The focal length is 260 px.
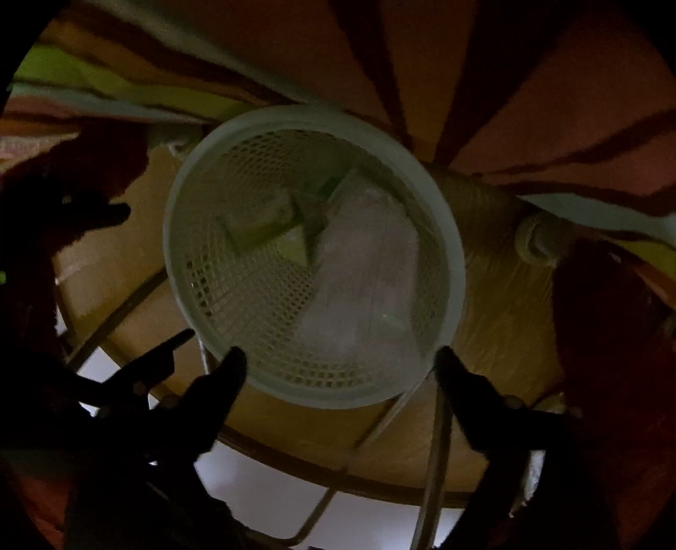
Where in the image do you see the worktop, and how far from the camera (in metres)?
(498, 296), 0.361 metres

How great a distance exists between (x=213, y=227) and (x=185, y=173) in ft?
0.284

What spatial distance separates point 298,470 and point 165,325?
0.613 m

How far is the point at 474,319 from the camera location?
38.5 centimetres

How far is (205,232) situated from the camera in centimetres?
22.2

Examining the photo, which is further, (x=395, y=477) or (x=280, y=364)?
(x=395, y=477)

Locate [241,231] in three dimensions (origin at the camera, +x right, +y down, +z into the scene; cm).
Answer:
(-10.7, -5.1, 25.8)

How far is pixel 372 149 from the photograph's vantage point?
0.378 feet

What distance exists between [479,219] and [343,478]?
83.5cm

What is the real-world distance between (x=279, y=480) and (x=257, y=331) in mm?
711

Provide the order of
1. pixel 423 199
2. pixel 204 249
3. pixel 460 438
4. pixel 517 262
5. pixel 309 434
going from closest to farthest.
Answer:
pixel 423 199 < pixel 204 249 < pixel 517 262 < pixel 460 438 < pixel 309 434

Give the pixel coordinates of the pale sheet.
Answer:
(363, 274)

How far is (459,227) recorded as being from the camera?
1.106ft

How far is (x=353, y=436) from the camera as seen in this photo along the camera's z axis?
572 mm

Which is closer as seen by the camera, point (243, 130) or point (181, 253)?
point (243, 130)

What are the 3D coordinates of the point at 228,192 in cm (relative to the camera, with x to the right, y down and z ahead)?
(-10.2, -7.8, 20.9)

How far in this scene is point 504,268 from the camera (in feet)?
1.121

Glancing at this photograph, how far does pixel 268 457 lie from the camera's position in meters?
0.690

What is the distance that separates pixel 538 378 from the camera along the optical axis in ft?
1.313
